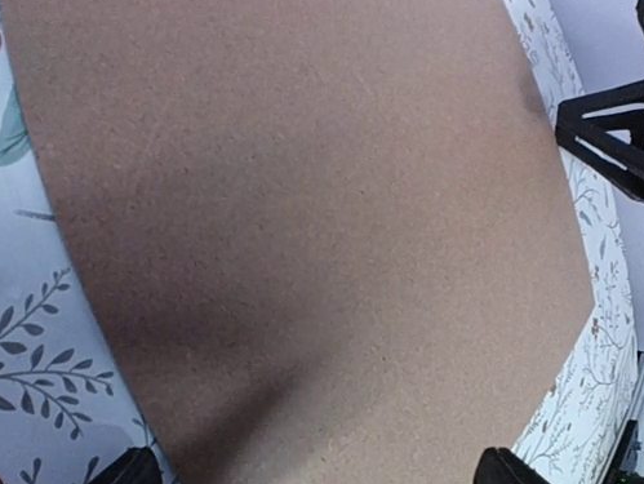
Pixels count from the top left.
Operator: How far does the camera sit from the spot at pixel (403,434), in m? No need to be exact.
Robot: About 0.15 meters.
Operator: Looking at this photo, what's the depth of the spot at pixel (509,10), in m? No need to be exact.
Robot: About 0.27 meters.
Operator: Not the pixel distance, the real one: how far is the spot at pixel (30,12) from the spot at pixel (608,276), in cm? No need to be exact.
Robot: About 42 centimeters.
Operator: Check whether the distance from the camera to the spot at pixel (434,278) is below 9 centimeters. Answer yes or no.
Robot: No.
